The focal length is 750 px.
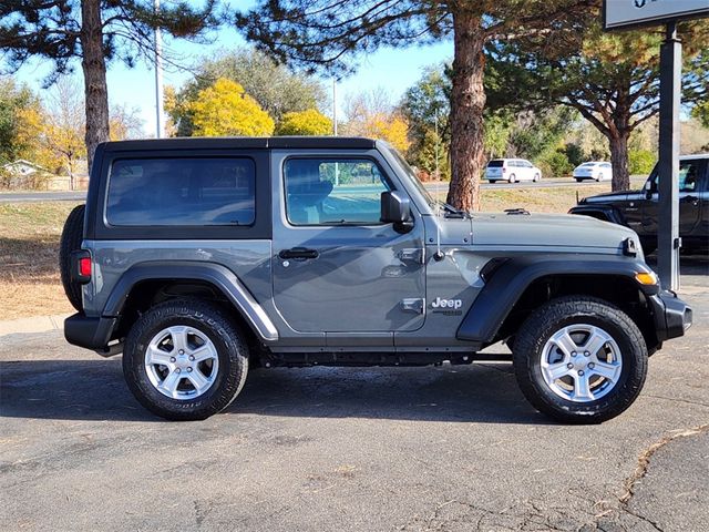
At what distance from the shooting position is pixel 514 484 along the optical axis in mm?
4148

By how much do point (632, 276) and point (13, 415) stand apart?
15.3 feet

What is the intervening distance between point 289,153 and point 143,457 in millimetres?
2301

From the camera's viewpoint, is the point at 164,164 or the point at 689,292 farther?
the point at 689,292

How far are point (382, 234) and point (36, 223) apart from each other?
52.5 feet

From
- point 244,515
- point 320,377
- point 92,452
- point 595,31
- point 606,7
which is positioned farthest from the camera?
point 595,31

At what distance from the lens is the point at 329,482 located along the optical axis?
4.26 meters

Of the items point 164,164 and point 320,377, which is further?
point 320,377

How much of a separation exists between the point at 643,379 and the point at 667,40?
6196 millimetres

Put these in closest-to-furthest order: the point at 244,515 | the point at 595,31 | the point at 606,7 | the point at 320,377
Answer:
the point at 244,515 < the point at 320,377 < the point at 606,7 < the point at 595,31

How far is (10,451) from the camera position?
4914 millimetres

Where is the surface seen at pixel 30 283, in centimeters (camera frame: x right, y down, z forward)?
(-519, 28, 1202)

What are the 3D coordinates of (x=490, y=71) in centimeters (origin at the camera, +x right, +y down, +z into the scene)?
(413, -591, 2280)

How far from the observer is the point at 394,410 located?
5609mm

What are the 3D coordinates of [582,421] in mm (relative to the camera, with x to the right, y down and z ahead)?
(1558, 1065, 5129)

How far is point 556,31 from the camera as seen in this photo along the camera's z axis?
14180 mm

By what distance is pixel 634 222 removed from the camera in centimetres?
1299

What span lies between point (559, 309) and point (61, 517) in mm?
3348

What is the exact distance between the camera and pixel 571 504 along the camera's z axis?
3.89 metres

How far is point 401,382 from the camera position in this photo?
6.44 m

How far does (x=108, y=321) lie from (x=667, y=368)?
475 centimetres

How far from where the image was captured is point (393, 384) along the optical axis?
6418 millimetres

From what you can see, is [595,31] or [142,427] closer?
[142,427]
